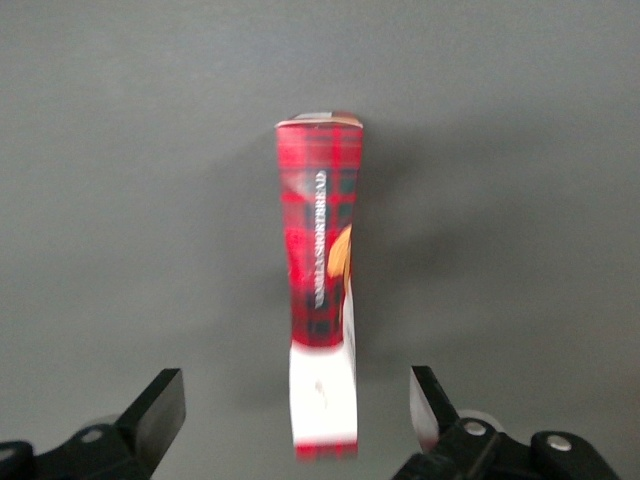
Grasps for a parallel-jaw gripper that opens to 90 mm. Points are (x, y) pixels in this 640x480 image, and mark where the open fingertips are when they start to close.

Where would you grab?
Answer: [[274, 296], [361, 295]]

